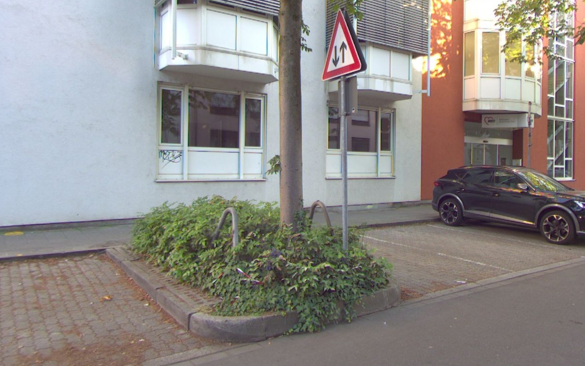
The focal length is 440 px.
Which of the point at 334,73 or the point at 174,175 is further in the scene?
the point at 174,175

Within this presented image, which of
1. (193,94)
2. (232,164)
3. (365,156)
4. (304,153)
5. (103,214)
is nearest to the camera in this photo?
(103,214)

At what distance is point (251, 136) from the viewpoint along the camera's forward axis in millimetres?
13951

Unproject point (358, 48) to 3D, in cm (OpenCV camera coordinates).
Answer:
(72, -142, 475)

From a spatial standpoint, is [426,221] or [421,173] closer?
[426,221]

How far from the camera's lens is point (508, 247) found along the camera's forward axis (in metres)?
8.04

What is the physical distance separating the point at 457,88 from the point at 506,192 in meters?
7.39

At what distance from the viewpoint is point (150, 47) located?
9791mm

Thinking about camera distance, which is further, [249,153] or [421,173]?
[421,173]

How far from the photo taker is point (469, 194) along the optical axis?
34.5 feet

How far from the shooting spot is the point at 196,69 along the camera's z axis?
33.3ft

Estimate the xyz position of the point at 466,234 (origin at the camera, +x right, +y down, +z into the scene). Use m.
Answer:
(3.70, 1.06, 9.23)

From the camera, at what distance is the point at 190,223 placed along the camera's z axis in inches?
217

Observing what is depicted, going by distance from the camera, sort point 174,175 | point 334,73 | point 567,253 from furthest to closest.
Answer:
point 174,175, point 567,253, point 334,73

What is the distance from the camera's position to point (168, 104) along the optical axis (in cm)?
1403

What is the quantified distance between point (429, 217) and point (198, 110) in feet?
26.1

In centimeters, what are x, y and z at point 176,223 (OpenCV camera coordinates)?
(-149, 50, 592)

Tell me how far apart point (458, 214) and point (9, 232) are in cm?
957

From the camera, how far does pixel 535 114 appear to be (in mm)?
19175

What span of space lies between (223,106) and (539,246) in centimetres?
974

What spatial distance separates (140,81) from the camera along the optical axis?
9.72 m

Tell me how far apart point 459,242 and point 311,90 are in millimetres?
5840

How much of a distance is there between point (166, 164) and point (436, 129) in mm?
9722
